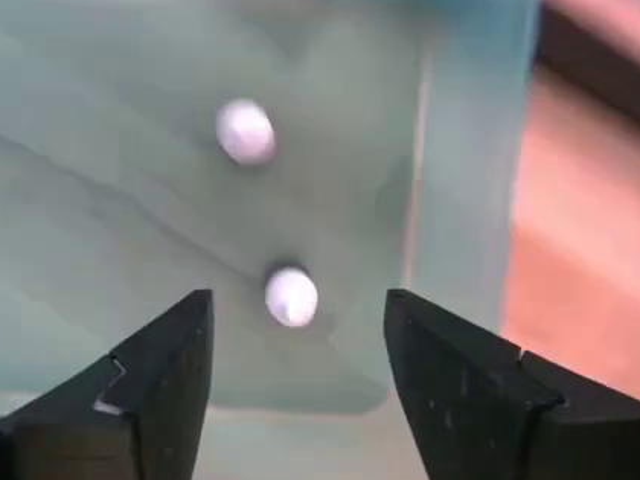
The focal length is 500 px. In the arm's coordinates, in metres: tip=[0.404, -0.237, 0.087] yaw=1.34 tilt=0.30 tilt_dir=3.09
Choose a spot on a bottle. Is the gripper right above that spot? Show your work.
Bottle: at (288, 296)
Going straight down, the gripper lands at: (303, 270)
Error right in the image ≈ -0.005 m
Error up in the image ≈ -0.007 m
Image right, in the arm's axes = (cos(yaw), sin(yaw)) = (cos(1.34), sin(1.34)) = (0.229, 0.973)
Image up, in the arm's axes = (-sin(yaw), cos(yaw)) = (-0.973, 0.229)
Move = error right · image right + error up · image up = -0.005 · (0.229, 0.973) + (-0.007) · (-0.973, 0.229) = (0.006, -0.006) m
Goal = tip + move = (0.404, -0.237) + (0.006, -0.006) = (0.410, -0.243) m
Length of the move = √(0.006² + (-0.006)²) = 0.008 m
Lined up (within 0.02 m)? 0.008 < 0.02, so yes
